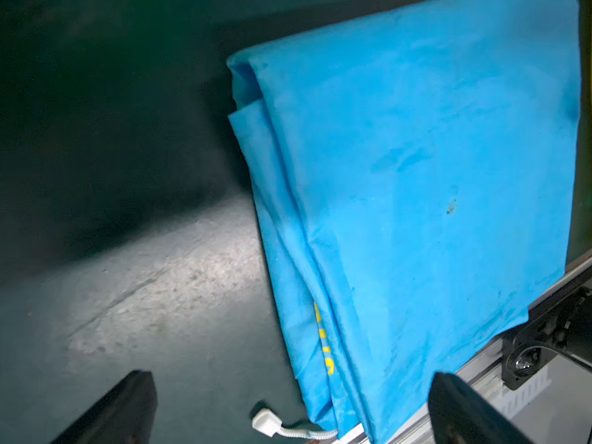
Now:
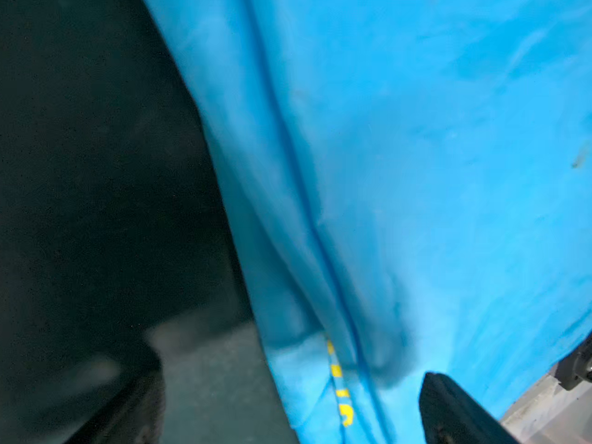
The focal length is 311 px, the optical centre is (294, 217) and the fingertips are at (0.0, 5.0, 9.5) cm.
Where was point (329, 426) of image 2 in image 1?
[319, 377]
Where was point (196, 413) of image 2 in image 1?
[237, 366]
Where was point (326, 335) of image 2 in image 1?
[315, 310]
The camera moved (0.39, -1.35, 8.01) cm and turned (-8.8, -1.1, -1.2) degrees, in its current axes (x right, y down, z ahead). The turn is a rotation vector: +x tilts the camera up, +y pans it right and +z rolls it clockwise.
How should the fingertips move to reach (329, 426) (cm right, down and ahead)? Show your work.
In image 1: (319, 377)
Lens distortion: small
Corrected for the turn = (319, 377) rotated by (8.8, 1.1, 1.2) degrees = (321, 321)
Parallax in y = 321 - 426 = -105 px
Pixels from centre = 321 - 217 = 104 px
Depth = (focal length · move down - pixels from centre · move ahead) / parallax = (311 · (-1.35) - 104 · 8.01) / (-105) = (-419.85 - 833.04) / (-105) = -1252.89 / (-105) = 11.9 cm
Right of the camera ≈ 1.3 cm
Down from the camera ≈ 7.5 cm
From the fingertips = (right, down, depth) - fingertips = (1.3, 7.5, 11.9) - (0.0, 5.0, 9.5) = (1.3, 2.5, 2.4) cm
Between the fingers? no
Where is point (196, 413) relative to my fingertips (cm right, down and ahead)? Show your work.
In image 1: (237, 366)
Lens distortion: small
Corrected for the turn = (237, 366) rotated by (8.8, 1.1, 1.2) degrees = (244, 309)
Parallax in y = 309 - 413 = -104 px
Pixels from centre = 309 - 217 = 92 px
Depth = (focal length · move down - pixels from centre · move ahead) / parallax = (311 · (-1.35) - 92 · 8.01) / (-104) = (-419.85 - 736.92) / (-104) = -1156.77 / (-104) = 11.1 cm
Right of the camera ≈ -3.5 cm
Down from the camera ≈ 6.5 cm
From the fingertips = (right, down, depth) - fingertips = (-3.5, 6.5, 11.1) - (0.0, 5.0, 9.5) = (-3.5, 1.5, 1.6) cm
Between the fingers? no
